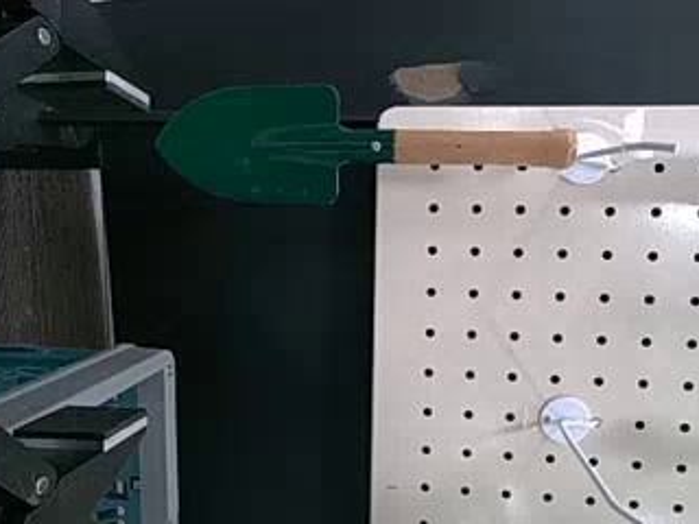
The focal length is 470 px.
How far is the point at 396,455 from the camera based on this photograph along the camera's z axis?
0.339m

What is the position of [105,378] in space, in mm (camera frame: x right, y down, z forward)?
(-118, 57, 232)

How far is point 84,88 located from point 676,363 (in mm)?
364

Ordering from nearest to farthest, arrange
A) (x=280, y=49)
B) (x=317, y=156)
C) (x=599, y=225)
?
(x=317, y=156), (x=599, y=225), (x=280, y=49)

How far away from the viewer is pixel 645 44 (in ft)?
1.105

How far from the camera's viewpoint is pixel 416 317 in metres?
0.327

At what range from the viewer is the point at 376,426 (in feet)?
1.108

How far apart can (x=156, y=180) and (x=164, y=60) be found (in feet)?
0.322

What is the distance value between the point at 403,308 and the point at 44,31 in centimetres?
26.1

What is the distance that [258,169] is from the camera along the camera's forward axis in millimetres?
247

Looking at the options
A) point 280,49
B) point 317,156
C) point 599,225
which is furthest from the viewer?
point 280,49

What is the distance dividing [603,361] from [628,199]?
0.110 meters

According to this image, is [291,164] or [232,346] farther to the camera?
[232,346]

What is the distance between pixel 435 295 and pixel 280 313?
0.423 ft

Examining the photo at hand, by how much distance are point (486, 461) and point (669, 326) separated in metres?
0.156

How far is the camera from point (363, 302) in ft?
1.212

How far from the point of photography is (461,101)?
35.6 centimetres

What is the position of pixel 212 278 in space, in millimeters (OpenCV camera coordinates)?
(-110, 13, 385)

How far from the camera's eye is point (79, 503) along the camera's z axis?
0.339 feet

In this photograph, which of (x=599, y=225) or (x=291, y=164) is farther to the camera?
(x=599, y=225)

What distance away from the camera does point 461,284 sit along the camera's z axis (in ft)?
1.054

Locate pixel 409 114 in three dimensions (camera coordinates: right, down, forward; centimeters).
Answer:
(4.0, -9.8, 31.2)
